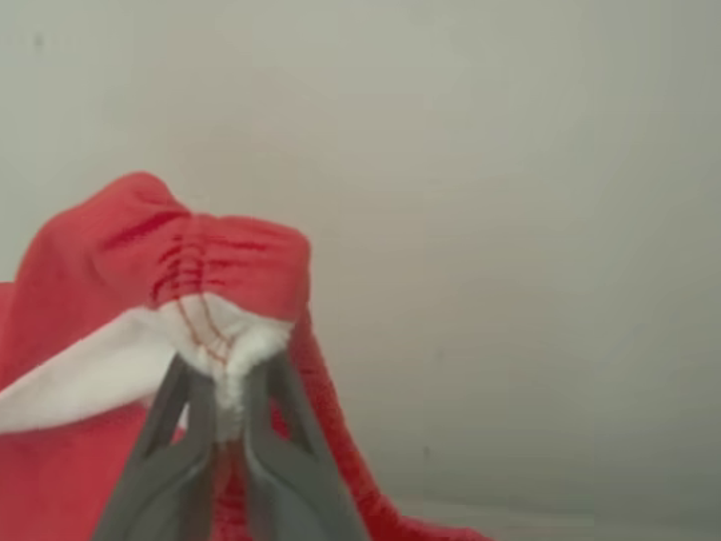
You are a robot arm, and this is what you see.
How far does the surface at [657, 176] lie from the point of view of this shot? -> 330 millimeters
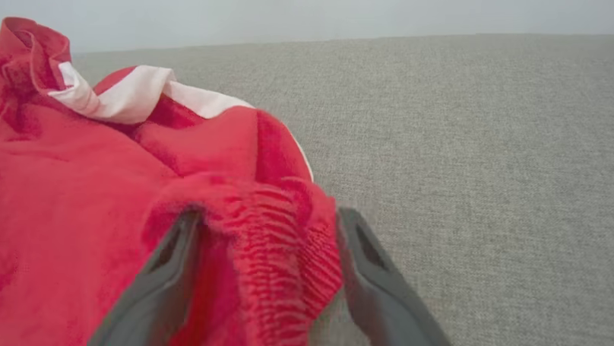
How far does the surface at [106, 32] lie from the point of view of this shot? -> 556 millimeters
